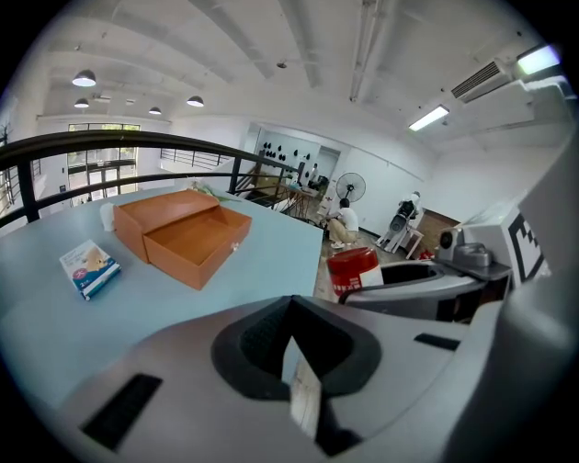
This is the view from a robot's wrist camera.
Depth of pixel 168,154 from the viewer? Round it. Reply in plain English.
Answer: The camera sees pixel 168,154 at a depth of 364 cm.
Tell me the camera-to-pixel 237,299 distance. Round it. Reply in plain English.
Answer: Pixel 237,299 is at a depth of 22 cm.
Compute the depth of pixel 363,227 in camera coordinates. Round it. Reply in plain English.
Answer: Pixel 363,227 has a depth from the camera of 390 cm.
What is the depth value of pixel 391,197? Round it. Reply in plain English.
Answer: The z-distance from the camera to pixel 391,197 is 343 cm.
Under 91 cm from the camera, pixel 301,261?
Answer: Yes
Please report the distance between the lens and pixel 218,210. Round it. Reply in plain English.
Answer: Pixel 218,210 is at a depth of 39 cm.
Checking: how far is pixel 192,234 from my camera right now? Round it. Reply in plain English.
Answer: From where the picture was taken, pixel 192,234 is about 31 cm away.
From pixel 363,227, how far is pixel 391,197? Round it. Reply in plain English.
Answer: The estimated distance from pixel 391,197 to pixel 363,227 is 120 cm.
